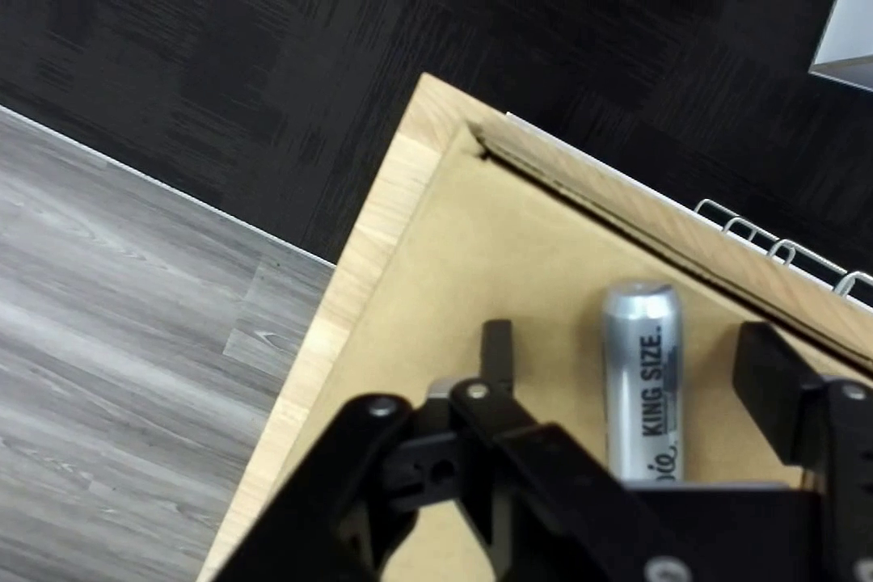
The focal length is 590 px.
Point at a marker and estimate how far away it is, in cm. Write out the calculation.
Location: (644, 388)
Edge pixels: (606, 382), (681, 382)
Size in pixels = 681 - 606 = 75 px
Real size: about 1.9 cm
Depth = focal length * real size / size in pixels = 590 * 1.9 / 75 = 14.9 cm
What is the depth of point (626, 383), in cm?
15.3
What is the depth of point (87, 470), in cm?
126.4
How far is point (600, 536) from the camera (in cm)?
7.5
